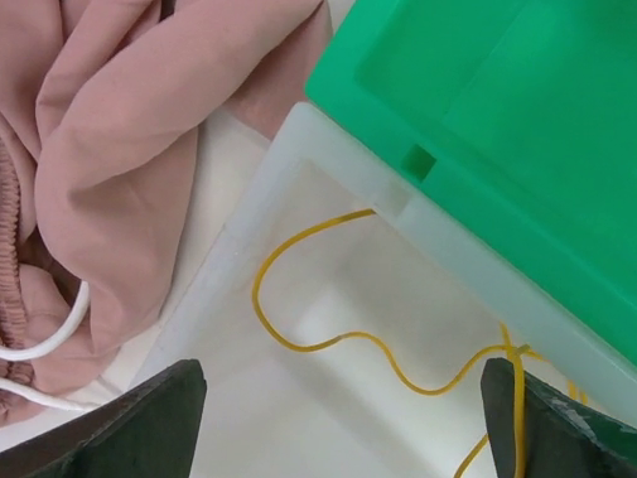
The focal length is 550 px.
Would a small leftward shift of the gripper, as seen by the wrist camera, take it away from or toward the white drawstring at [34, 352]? toward
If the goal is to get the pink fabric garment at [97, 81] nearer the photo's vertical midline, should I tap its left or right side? left
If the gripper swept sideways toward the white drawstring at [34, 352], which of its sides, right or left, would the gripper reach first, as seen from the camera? right
